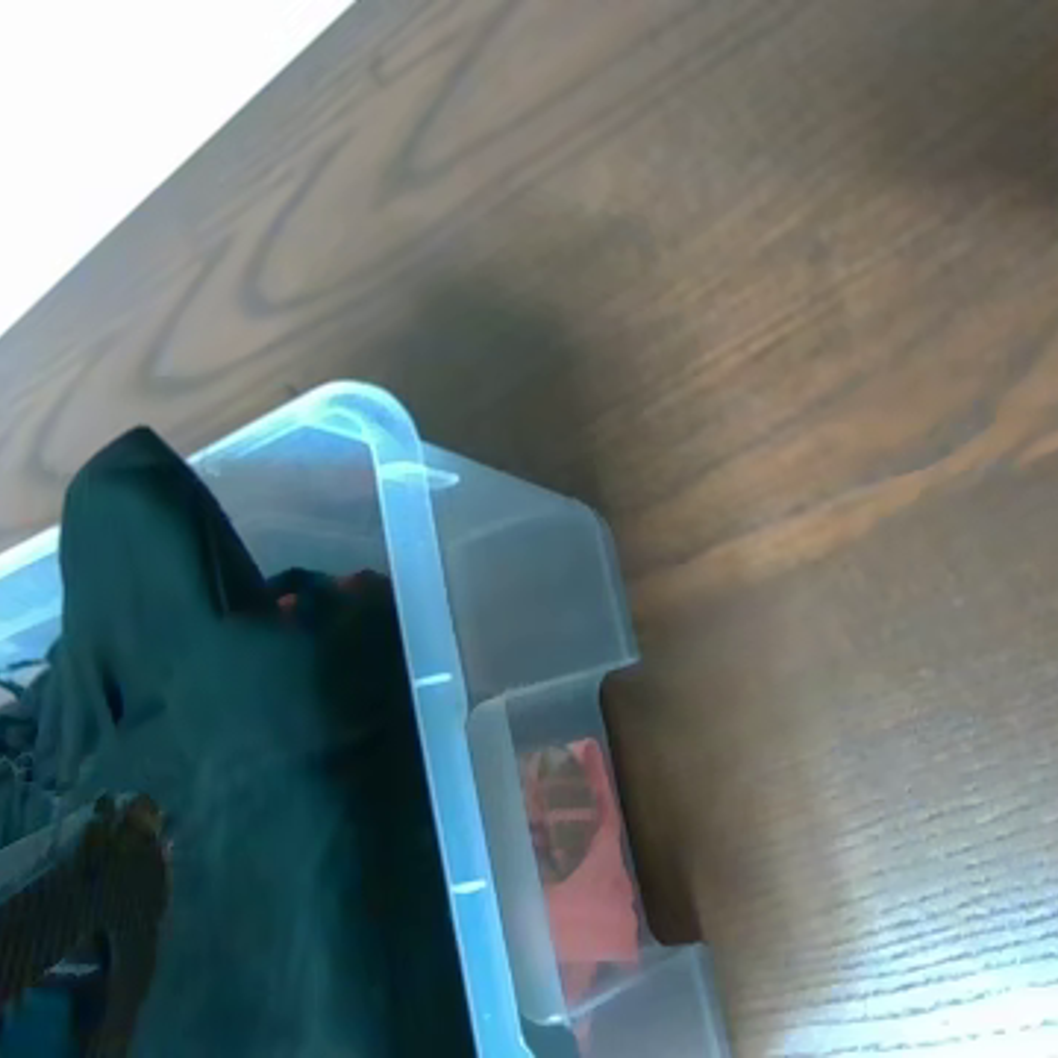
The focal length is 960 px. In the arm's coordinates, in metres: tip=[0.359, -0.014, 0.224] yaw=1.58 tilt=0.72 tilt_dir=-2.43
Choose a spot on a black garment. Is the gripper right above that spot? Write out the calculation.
Black garment: pixel (216, 700)
Where the gripper would land: (1008, 701)
Offset right in the picture ≈ -0.169 m
Offset up in the picture ≈ 0.004 m
Picture right, in the arm's axes = (cos(yaw), sin(yaw)) = (cos(1.58), sin(1.58)) = (-0.009, 1.000)
Picture up, in the arm's axes = (-sin(yaw), cos(yaw)) = (-1.000, -0.009)
Move = offset right × picture right + offset up × picture up = -0.169 × (-0.009, 1.000) + 0.004 × (-1.000, -0.009) = (-0.002, -0.169) m
Goal = tip + move = (0.359, -0.014) + (-0.002, -0.169) = (0.357, -0.183) m
Length of the move = √((-0.002)² + (-0.169)²) = 0.169 m
Lined up (within 0.02 m)? 0.169 ≥ 0.02, so no
